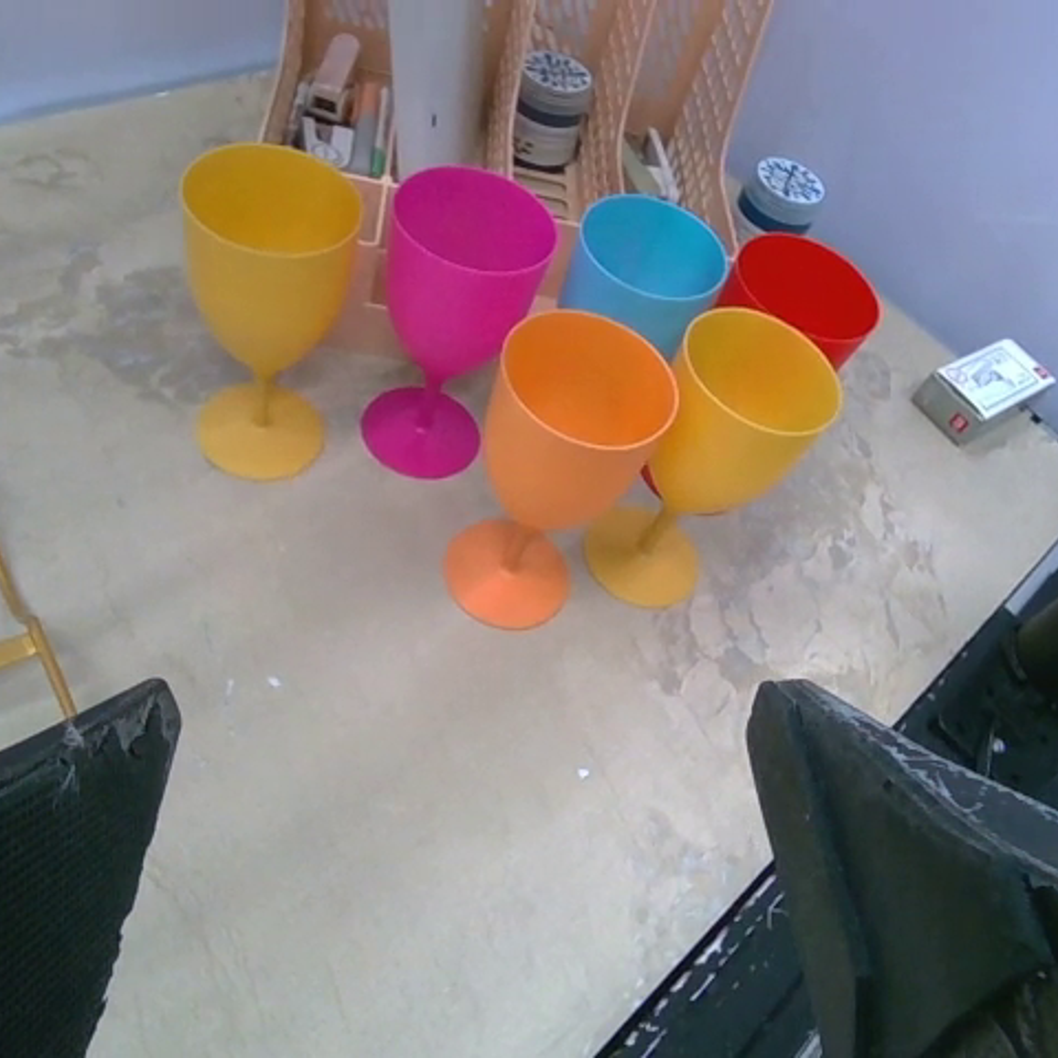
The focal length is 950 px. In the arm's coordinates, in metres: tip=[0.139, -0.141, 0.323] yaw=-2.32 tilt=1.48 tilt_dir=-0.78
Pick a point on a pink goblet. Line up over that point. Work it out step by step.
Pink goblet: pixel (468, 225)
Spot straight below the gripper: (329, 1044)
Gap right in the image ~ 0.017 m
Gap up in the image ~ 0.368 m
Image right, in the arm's axes = (cos(yaw), sin(yaw)) = (cos(-2.32), sin(-2.32)) = (-0.681, -0.732)
Image up, in the arm's axes = (-sin(yaw), cos(yaw)) = (0.732, -0.681)
Move = gap right * image right + gap up * image up = 0.017 * (-0.681, -0.732) + 0.368 * (0.732, -0.681) = (0.258, -0.263) m
New position = tip + move = (0.139, -0.141) + (0.258, -0.263) = (0.397, -0.404) m
Distance to move = sqrt(0.258**2 + (-0.263)**2) = 0.368 m
Lined up before the move (within 0.02 m)? 0.368 >= 0.02, so no
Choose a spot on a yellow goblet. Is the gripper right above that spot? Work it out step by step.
Yellow goblet: pixel (267, 199)
Spot straight below the gripper: (329, 1044)
Gap right in the image ~ -0.085 m
Gap up in the image ~ 0.354 m
Image right, in the arm's axes = (cos(yaw), sin(yaw)) = (cos(-2.32), sin(-2.32)) = (-0.681, -0.732)
Image up, in the arm's axes = (-sin(yaw), cos(yaw)) = (0.732, -0.681)
Move = gap right * image right + gap up * image up = -0.085 * (-0.681, -0.732) + 0.354 * (0.732, -0.681) = (0.317, -0.179) m
New position = tip + move = (0.139, -0.141) + (0.317, -0.179) = (0.456, -0.320) m
Distance to move = sqrt(0.317**2 + (-0.179)**2) = 0.364 m
Lined up (within 0.02 m)? 0.364 >= 0.02, so no
